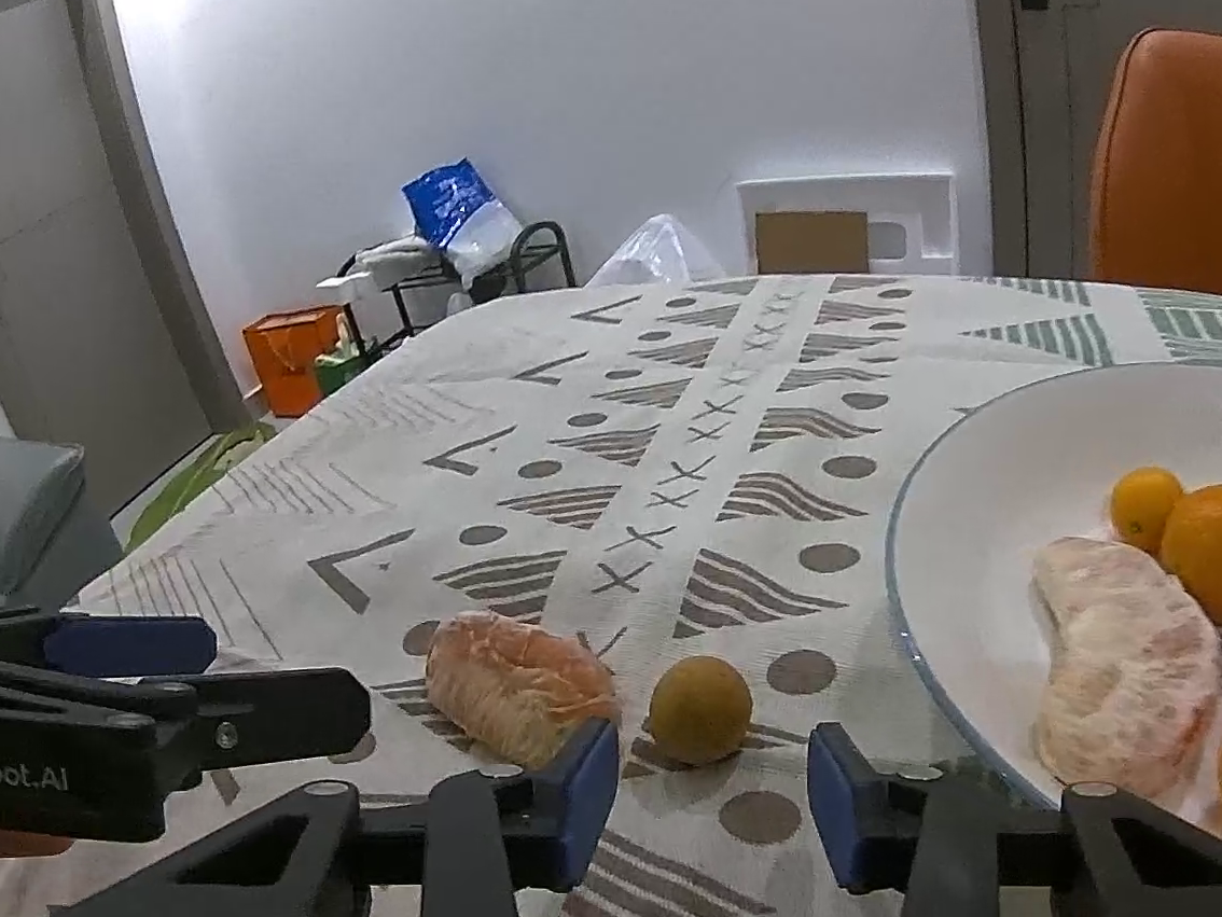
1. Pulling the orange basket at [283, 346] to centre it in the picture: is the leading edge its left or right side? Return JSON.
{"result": "right"}
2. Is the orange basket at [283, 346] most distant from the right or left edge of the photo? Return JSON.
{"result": "right"}
